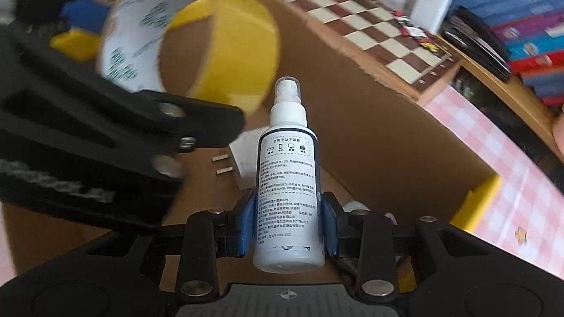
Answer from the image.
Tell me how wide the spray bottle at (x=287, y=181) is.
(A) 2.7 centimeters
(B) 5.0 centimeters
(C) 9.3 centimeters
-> (A) 2.7 centimeters
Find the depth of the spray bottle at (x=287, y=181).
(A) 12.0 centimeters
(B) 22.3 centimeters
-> (A) 12.0 centimeters
